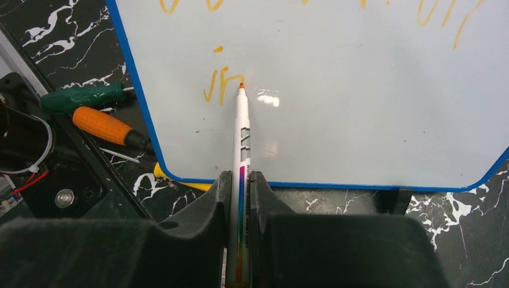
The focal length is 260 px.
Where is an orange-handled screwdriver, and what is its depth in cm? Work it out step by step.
Pixel: (92, 121)
Edge pixels: (110, 141), (118, 119)
Size in the image = √((118 − 110)² + (141 − 119)²) = 23 px
True size ≈ 2.4 cm
Depth = focal length × true size ÷ size in the image = 260 × 2.4 ÷ 23 = 27.1 cm
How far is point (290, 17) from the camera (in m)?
0.154
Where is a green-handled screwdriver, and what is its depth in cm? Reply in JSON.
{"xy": [60, 101], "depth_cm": 27.5}
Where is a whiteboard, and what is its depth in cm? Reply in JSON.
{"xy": [375, 76], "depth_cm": 17.6}
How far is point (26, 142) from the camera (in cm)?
24.7
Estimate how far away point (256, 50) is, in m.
0.168
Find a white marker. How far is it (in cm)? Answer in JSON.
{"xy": [237, 259], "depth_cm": 9.3}
